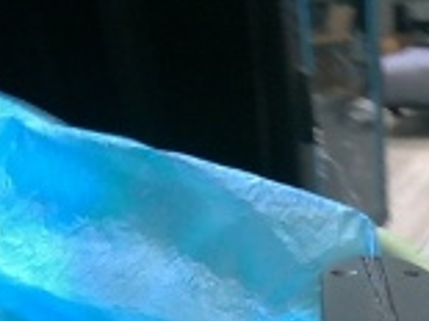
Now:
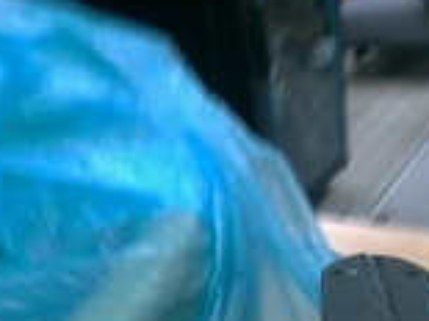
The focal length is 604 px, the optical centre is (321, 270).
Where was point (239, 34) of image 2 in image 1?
[287, 101]
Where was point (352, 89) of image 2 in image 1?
[391, 147]
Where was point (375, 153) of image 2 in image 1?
[413, 208]
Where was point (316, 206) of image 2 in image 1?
hidden
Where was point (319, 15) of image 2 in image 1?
[361, 79]
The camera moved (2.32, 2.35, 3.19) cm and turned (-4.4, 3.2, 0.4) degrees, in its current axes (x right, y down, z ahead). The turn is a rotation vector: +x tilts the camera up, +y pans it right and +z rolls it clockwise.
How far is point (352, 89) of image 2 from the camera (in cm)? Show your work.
Match in image 1: (391, 147)
Lens distortion: small
Corrected for the turn = (391, 147) rotated by (4.4, -3.2, -0.4) degrees = (357, 98)
Shift in y = 98 - 89 = 9 px, too small to triangulate
Depth: about 317.8 cm
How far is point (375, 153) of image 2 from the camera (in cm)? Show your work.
Match in image 1: (413, 208)
Lens distortion: small
Corrected for the turn = (413, 208) rotated by (4.4, -3.2, -0.4) degrees = (379, 161)
Shift in y = 161 - 153 = 8 px, too small to triangulate
Depth: about 240.8 cm
